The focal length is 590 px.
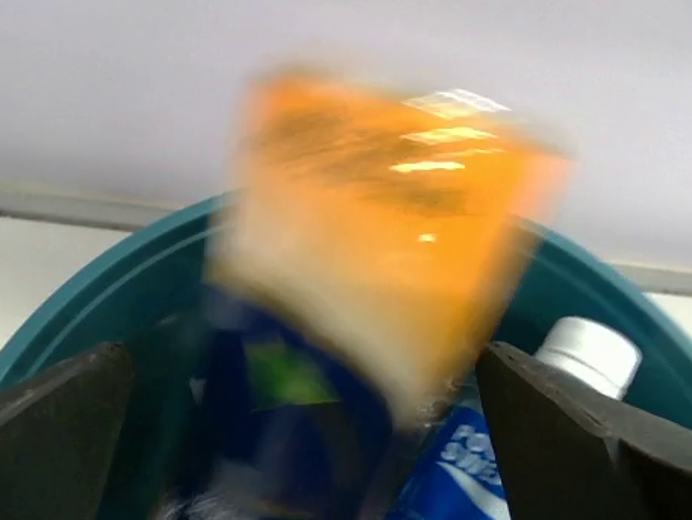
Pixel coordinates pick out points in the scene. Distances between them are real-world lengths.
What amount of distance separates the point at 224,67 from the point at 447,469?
32.8cm

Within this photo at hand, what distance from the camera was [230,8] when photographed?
379 mm

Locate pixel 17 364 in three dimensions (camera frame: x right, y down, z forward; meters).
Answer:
(-0.089, 0.028, 0.156)

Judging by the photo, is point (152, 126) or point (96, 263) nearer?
point (96, 263)

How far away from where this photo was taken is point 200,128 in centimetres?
46.4

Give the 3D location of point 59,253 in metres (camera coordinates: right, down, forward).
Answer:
(-0.242, -0.005, 0.491)

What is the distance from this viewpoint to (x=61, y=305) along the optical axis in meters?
0.165

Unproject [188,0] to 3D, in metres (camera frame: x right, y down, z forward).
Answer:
(-0.099, -0.163, 0.375)

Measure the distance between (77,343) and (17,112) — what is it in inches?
14.06

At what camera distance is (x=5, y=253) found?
1.584 ft

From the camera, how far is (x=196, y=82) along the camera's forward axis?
0.428 m

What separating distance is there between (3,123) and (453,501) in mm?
456

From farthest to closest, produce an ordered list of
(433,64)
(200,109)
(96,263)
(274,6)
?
(200,109), (433,64), (274,6), (96,263)

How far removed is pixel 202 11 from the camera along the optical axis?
38.1cm

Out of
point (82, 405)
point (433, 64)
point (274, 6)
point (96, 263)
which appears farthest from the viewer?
point (433, 64)

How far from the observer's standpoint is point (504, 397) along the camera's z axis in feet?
0.428

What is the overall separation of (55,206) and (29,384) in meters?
0.460

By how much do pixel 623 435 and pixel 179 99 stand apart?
1.370 ft

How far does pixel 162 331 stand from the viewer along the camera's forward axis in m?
0.209

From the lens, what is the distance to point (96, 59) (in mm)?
413

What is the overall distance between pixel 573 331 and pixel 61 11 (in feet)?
1.206

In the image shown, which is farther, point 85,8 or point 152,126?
point 152,126

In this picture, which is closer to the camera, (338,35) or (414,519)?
(414,519)
